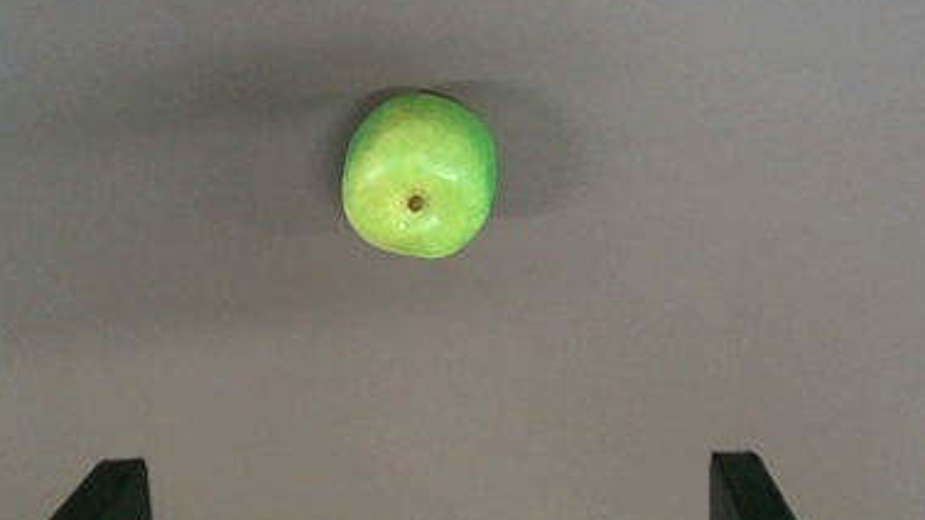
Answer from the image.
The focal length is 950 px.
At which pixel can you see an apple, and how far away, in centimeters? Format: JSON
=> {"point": [420, 172], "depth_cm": 45.6}
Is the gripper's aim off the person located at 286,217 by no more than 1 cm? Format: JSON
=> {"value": null}
